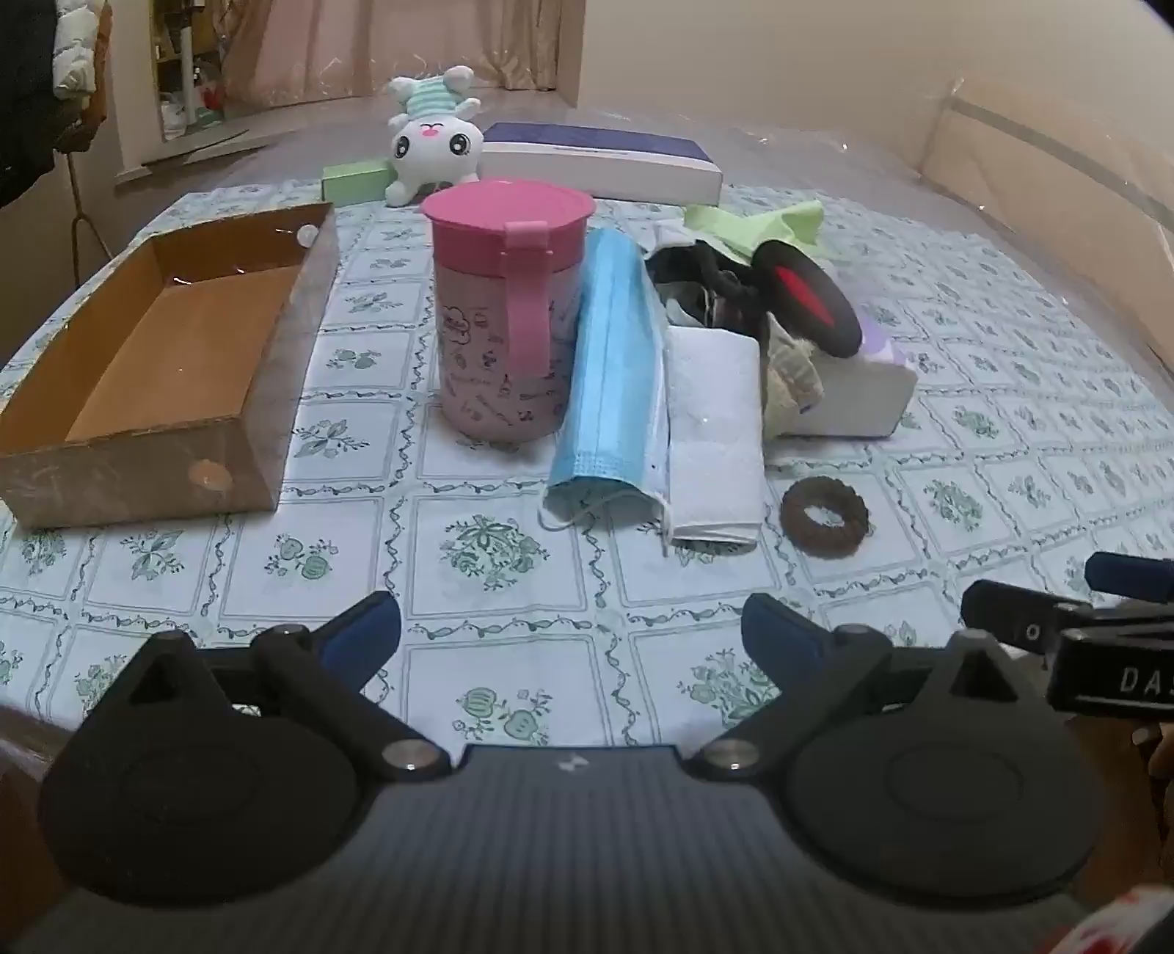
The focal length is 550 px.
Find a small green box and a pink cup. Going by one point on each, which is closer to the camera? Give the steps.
Small green box: at (352, 183), depth ~ 62.2 cm
Pink cup: at (507, 240), depth ~ 23.5 cm
Comparison: 23.5 < 62.2
Closer: pink cup
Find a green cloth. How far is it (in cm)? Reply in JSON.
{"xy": [797, 223], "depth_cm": 37.3}
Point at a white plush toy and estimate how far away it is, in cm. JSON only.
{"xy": [438, 144], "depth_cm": 58.0}
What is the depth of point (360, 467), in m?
0.299
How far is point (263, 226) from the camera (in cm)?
44.4
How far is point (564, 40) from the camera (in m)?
1.482
